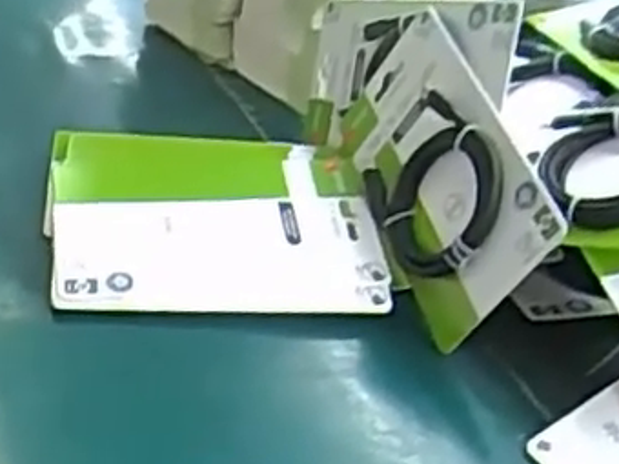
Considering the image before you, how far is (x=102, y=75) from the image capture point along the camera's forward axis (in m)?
0.866

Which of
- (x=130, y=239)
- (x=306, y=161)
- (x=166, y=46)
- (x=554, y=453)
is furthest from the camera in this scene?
(x=166, y=46)

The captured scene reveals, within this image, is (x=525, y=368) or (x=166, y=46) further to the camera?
(x=166, y=46)

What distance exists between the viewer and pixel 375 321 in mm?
618

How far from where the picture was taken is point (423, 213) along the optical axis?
636mm

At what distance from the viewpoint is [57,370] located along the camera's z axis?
1.804ft

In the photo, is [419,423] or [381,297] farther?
[381,297]

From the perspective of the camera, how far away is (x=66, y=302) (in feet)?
1.923

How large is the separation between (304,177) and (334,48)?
12.9cm

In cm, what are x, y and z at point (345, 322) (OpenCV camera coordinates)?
(1.9, 4.9, 61.0)

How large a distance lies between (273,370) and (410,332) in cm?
9.0

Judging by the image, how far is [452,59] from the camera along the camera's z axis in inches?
24.92

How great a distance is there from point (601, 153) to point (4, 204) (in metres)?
0.337

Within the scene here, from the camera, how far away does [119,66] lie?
2.848 feet

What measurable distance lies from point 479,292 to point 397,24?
0.665 feet

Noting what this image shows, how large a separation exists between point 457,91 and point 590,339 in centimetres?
15.0

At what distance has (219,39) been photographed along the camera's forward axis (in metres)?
0.889

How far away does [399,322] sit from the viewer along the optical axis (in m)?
0.623

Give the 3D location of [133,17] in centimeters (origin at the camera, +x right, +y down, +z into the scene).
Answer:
(-14.8, -18.1, 94.5)

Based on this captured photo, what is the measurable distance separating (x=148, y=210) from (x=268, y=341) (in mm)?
108

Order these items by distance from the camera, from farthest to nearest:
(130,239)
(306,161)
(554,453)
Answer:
1. (306,161)
2. (130,239)
3. (554,453)

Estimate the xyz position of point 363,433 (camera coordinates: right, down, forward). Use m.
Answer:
(0.025, 0.096, 0.540)

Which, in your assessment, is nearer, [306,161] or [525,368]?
[525,368]
